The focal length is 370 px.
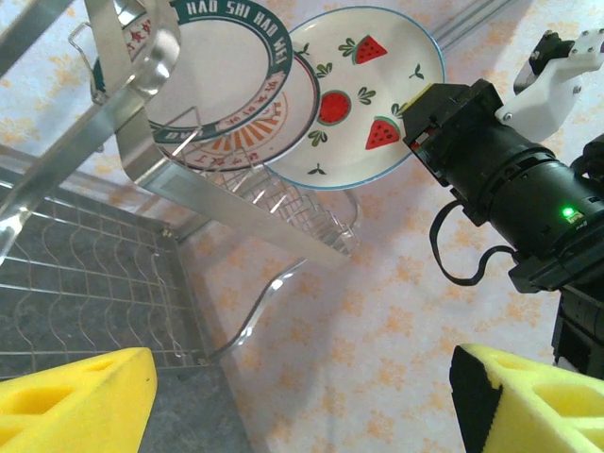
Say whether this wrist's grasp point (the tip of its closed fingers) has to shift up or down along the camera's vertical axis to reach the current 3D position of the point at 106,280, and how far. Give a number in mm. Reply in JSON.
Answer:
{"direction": "down", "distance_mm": 46}

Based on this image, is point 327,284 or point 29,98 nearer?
point 29,98

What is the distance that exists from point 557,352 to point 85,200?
653 mm

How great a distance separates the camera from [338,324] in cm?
71.9

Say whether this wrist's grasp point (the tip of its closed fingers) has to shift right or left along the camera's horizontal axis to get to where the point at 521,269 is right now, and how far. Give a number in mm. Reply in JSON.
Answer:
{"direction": "right", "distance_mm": 134}

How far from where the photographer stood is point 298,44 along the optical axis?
0.405 metres

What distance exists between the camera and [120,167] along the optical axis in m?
0.644

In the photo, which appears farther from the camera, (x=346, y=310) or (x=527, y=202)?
(x=346, y=310)

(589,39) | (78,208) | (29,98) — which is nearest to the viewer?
(589,39)

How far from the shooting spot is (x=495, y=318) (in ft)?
1.992

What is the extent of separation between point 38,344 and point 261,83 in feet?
1.279

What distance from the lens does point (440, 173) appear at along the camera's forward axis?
297 millimetres

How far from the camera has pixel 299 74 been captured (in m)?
0.382

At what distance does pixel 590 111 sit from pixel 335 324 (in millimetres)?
562

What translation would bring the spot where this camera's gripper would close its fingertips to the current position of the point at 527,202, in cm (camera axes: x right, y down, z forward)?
(13.6, -5.0, 12.7)

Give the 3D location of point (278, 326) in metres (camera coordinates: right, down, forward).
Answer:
(-0.038, 0.205, 0.771)

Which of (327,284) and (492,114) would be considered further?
(327,284)

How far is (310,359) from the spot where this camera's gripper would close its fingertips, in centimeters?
67.7

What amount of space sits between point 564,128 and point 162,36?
64.5cm

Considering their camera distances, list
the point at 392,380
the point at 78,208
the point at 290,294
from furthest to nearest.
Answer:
the point at 290,294 → the point at 392,380 → the point at 78,208

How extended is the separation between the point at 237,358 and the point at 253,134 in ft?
1.914

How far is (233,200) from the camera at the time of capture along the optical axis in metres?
0.300

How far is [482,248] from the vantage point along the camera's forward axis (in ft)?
2.075

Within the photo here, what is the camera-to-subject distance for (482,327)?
0.614 meters

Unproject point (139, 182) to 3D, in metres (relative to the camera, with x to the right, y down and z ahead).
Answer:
(-0.106, -0.030, 0.247)

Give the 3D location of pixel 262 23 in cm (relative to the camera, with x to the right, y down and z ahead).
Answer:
(-3.2, -19.0, 34.4)

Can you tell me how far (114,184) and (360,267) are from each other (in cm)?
48.3
